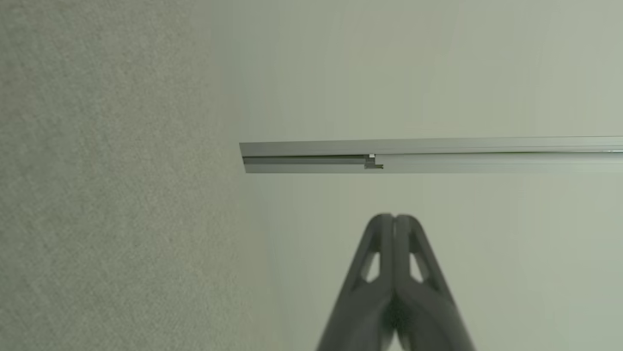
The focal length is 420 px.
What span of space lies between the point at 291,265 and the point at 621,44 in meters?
0.735

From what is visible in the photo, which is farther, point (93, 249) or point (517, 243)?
point (517, 243)

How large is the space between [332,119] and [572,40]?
417mm

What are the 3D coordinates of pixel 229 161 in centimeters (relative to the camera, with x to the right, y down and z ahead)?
(-7.3, -1.3, 41.8)

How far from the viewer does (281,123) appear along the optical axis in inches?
30.54

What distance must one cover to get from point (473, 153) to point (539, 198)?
165 millimetres

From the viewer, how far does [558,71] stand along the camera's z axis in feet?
2.093

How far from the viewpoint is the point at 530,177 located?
730 millimetres

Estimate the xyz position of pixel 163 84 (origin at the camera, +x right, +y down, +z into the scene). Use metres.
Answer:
(-0.098, -0.061, 0.316)

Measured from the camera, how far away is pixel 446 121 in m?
0.713

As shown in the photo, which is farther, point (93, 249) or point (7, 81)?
point (93, 249)

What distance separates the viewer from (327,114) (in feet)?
2.465

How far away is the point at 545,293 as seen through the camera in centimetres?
83.0

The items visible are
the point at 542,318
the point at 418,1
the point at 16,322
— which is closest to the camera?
the point at 16,322

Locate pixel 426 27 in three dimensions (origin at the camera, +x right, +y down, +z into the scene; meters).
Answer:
(0.181, -0.236, 0.656)

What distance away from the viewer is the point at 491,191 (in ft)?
2.474

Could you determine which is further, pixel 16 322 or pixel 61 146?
pixel 61 146

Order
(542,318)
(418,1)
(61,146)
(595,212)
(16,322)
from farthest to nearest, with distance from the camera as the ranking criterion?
(542,318)
(595,212)
(418,1)
(61,146)
(16,322)

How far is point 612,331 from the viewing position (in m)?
0.846

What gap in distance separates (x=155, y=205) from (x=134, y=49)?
0.315 ft

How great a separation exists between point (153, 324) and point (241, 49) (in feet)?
1.775

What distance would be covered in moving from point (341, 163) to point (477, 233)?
0.306m

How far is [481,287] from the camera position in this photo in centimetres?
84.8
